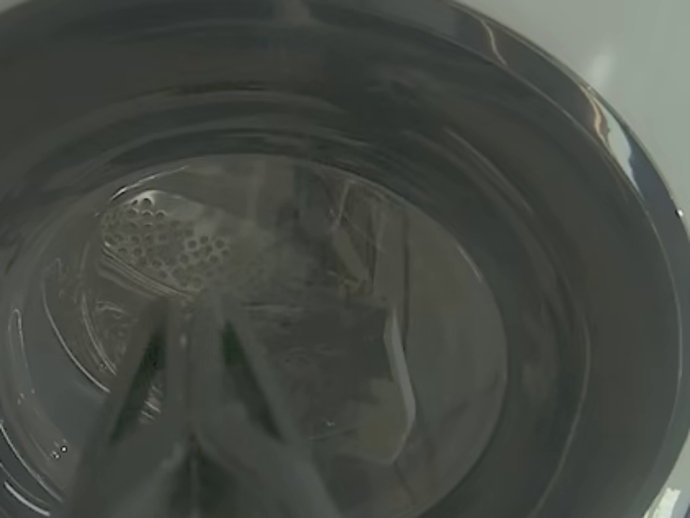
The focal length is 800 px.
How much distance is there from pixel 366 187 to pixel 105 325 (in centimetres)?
17.7

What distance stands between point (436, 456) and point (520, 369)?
88 mm

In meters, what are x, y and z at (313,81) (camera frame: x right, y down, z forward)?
(-0.013, -0.078, 0.357)

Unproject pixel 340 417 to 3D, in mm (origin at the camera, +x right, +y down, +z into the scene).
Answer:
(-3, 98, 502)

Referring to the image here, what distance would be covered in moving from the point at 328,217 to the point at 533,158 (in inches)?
4.36

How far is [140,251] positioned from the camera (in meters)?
0.438

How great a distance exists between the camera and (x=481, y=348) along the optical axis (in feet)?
1.506

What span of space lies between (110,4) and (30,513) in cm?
30.5

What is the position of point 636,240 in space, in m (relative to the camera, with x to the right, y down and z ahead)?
(0.129, -0.008, 0.384)

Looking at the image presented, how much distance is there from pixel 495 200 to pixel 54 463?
29.6 cm

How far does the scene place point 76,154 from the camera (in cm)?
37.0

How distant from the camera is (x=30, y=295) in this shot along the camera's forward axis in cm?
42.7

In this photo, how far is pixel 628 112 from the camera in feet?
1.303

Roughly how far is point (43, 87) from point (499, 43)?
198 mm

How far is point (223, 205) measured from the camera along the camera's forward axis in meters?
0.429

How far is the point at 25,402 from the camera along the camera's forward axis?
45.2 cm

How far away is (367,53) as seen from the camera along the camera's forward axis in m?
0.351

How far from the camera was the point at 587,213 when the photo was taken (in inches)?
15.04
